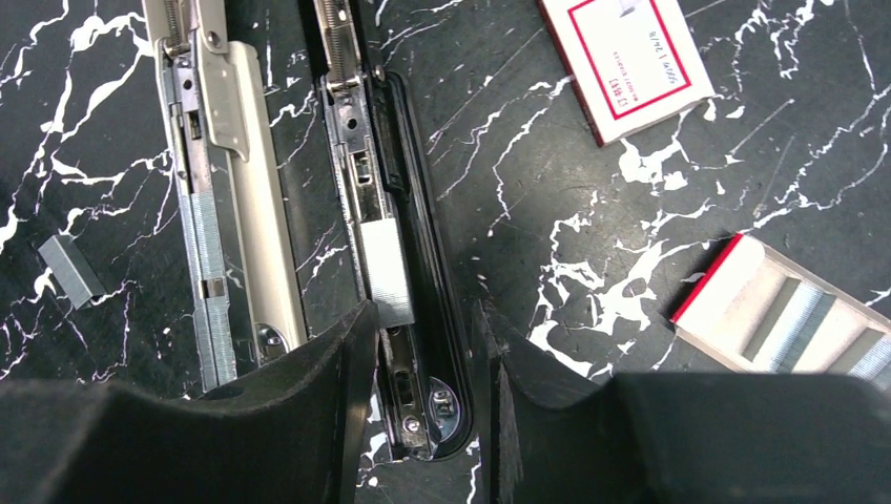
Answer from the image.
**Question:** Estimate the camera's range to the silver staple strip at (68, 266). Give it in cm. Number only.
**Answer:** 21.5

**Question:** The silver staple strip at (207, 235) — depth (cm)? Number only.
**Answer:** 17.2

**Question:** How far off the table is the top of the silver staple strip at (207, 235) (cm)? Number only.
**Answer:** 3.1

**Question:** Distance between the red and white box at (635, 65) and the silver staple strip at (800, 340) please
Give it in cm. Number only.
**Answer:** 11.0

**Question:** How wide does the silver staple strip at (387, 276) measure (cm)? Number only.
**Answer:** 1.3

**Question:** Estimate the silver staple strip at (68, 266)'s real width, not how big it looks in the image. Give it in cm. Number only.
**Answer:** 1.6

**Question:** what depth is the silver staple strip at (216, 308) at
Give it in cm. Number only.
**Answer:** 17.2

